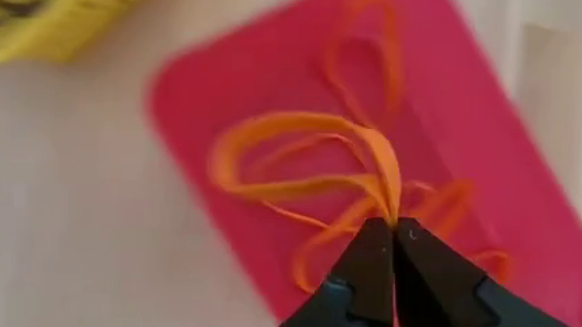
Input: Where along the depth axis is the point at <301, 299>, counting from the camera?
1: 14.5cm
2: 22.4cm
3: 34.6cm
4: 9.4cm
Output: 2
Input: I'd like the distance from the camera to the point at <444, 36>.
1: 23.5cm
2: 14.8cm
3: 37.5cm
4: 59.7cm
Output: 1
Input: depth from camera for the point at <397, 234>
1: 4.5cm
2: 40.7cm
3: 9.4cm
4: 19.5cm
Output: 3
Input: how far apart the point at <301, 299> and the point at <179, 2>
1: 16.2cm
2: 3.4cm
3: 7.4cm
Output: 1
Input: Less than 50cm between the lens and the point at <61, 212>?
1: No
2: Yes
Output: 2
